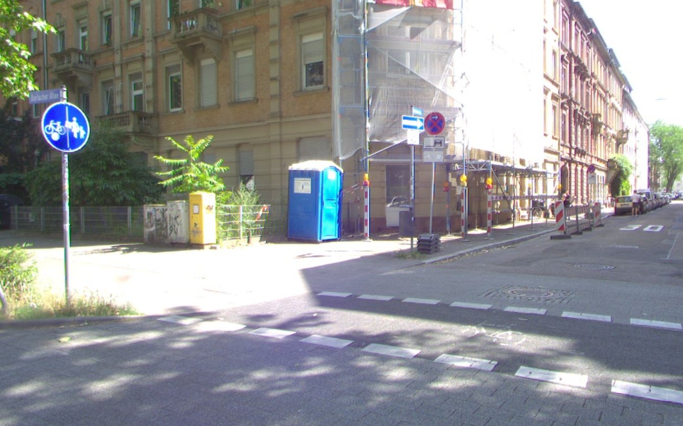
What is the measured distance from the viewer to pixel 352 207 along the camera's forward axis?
57.8ft

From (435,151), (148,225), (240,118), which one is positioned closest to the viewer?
(435,151)

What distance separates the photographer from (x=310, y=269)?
32.8 feet

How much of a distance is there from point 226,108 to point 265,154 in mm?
2965

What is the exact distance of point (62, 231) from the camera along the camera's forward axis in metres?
17.5

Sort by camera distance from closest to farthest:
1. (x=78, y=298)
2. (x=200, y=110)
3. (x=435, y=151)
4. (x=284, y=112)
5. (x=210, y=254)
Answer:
(x=78, y=298) < (x=210, y=254) < (x=435, y=151) < (x=284, y=112) < (x=200, y=110)

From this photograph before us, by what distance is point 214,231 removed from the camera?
41.9 feet

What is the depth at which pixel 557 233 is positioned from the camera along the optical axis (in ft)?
68.3

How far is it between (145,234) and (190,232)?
203 cm

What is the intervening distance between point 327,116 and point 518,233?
8.46 m

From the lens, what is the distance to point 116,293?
7.83 metres

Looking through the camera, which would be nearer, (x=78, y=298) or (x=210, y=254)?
(x=78, y=298)

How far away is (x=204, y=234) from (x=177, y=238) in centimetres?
92

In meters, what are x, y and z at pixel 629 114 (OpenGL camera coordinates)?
(42.71, 14.10, -71.63)

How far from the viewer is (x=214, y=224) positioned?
41.9ft

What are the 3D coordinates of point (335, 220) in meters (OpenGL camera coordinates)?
(-0.17, -0.21, -14.82)

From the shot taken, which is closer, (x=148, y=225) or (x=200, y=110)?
(x=148, y=225)

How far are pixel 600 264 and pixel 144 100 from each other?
22.6 m

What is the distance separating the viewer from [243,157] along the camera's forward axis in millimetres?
21280

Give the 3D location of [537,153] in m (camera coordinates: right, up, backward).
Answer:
(9.56, 2.81, -23.91)

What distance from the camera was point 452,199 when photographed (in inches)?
728

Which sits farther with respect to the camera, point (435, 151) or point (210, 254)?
point (435, 151)

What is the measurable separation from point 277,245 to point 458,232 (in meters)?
7.81
